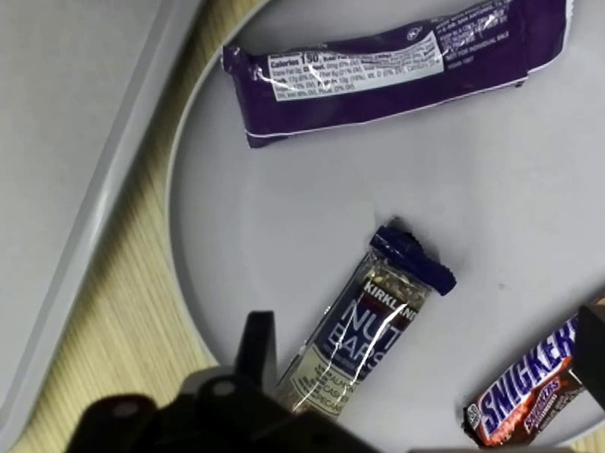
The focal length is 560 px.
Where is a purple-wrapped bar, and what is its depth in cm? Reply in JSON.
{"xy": [358, 80], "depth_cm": 22.7}
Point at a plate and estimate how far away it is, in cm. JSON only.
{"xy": [557, 177], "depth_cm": 26.3}
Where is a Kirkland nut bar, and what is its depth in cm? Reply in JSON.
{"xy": [398, 274], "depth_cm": 26.8}
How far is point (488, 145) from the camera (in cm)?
26.1
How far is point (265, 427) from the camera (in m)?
0.10
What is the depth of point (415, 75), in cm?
22.4
